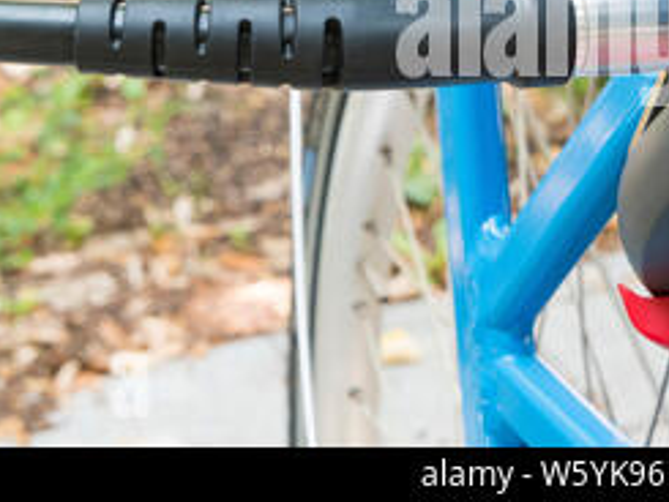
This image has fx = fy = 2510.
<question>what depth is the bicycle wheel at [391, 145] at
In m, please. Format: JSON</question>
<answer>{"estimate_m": 1.50}</answer>
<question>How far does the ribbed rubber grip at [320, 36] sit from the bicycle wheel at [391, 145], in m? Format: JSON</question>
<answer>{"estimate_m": 0.59}</answer>
